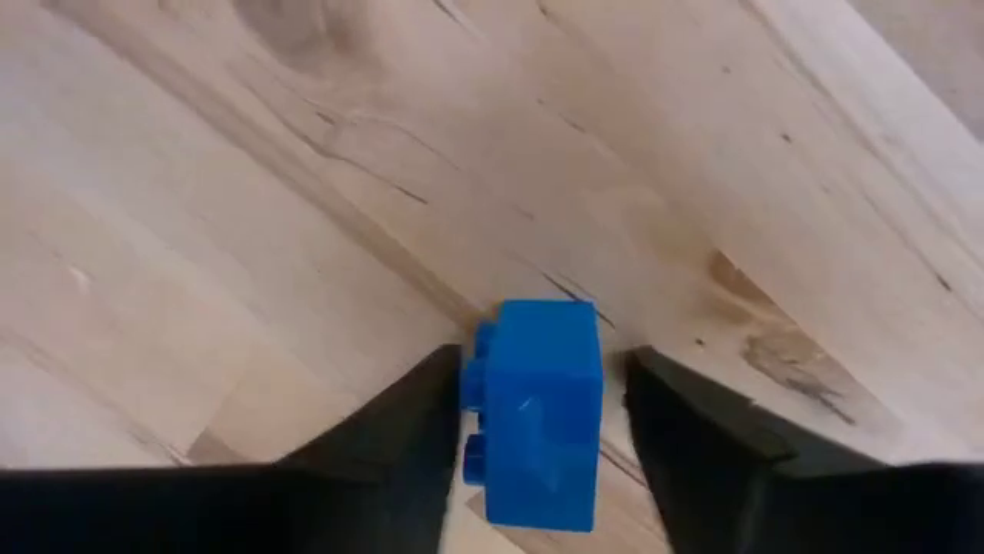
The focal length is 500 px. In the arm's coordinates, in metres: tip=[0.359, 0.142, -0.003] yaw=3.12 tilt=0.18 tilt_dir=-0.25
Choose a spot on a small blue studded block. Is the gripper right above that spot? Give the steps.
Small blue studded block: at (537, 408)
Spot straight below the gripper: (549, 363)
Error right in the picture ≈ 0.000 m
Error up in the picture ≈ 0.003 m
Picture right, in the arm's axes = (cos(yaw), sin(yaw)) = (cos(3.12), sin(3.12)) = (-1.000, 0.022)
Picture up, in the arm's axes = (-sin(yaw), cos(yaw)) = (-0.022, -1.000)
Move = error right · picture right + error up · picture up = 0.000 · (-1.000, 0.022) + 0.003 · (-0.022, -1.000) = (0.000, -0.003) m
Target = tip + move = (0.359, 0.142) + (0.000, -0.003) = (0.359, 0.139) m
Length of the move = √(0.000² + (-0.003)²) = 0.003 m
Lined up (within 0.02 m)? 0.003 < 0.02, so yes
